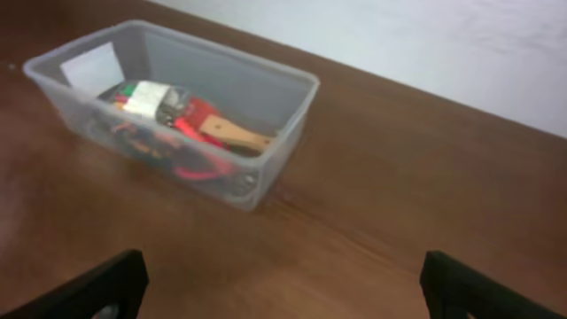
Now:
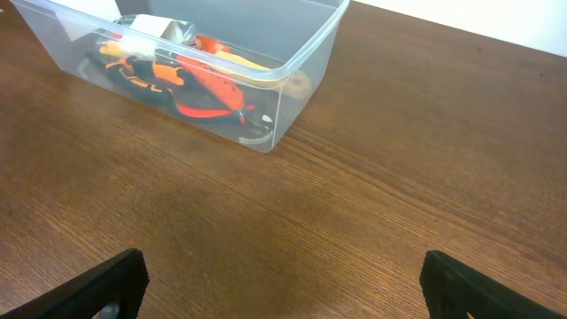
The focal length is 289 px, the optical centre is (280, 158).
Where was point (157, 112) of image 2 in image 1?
[156, 172]
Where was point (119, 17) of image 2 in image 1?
[121, 80]
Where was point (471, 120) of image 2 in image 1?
[422, 178]
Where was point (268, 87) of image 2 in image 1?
[249, 168]
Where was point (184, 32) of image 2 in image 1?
[180, 97]
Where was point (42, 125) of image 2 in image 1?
[57, 184]
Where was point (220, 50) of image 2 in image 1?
[211, 113]
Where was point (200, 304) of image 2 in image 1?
out of view
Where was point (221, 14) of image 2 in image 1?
[212, 82]
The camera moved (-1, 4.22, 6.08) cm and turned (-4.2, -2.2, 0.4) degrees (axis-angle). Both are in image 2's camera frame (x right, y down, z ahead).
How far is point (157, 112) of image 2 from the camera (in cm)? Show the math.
Same point in image 1: (156, 172)
Lens distortion: small
Corrected for the turn = (156, 172) rotated by (4.2, 2.2, -0.4) degrees = (169, 152)
Parallax in y = 152 - 112 = 40 px
Pixels from centre = 152 - 158 = -6 px
Depth = (focal length * move down - pixels from centre * move ahead) / parallax = (289 * 4.22 - (-6) * 6.08) / 40 = (1219.58 - (-36.48)) / 40 = 1256.06 / 40 = 31.4 cm
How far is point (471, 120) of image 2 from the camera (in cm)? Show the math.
Same point in image 1: (422, 178)
Lens distortion: small
Corrected for the turn = (422, 178) rotated by (4.2, 2.2, -0.4) degrees = (436, 156)
Parallax in y = 156 - 120 = 36 px
Pixels from centre = 156 - 158 = -2 px
Depth = (focal length * move down - pixels from centre * move ahead) / parallax = (289 * 4.22 - (-2) * 6.08) / 36 = (1219.58 - (-12.16)) / 36 = 1231.74 / 36 = 34.2 cm
